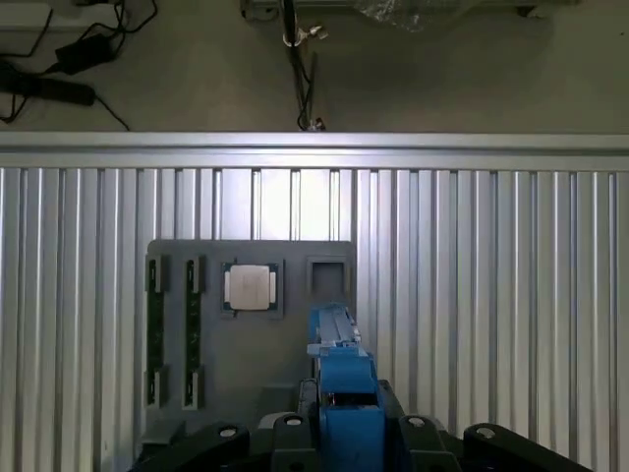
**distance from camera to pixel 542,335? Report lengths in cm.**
38.1 centimeters.

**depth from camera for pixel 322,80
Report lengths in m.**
1.222 meters.

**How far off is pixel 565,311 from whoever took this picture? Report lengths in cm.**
38.2 centimeters.

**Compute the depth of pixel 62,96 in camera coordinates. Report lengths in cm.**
122.3 centimeters.

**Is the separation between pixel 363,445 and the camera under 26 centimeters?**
Yes.

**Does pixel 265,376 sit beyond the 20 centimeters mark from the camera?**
Yes.

